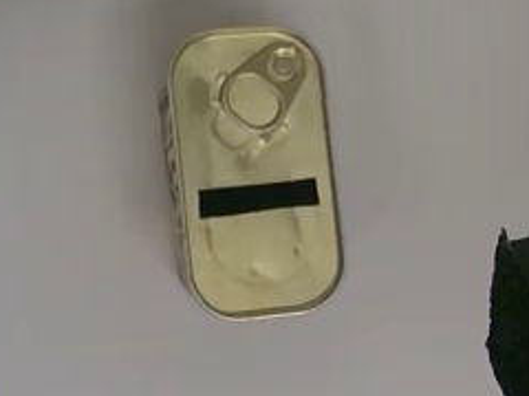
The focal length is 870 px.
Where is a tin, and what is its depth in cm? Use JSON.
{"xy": [256, 172], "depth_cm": 30.4}
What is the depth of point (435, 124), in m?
0.366
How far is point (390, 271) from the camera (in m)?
0.359
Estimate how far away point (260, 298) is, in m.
0.300
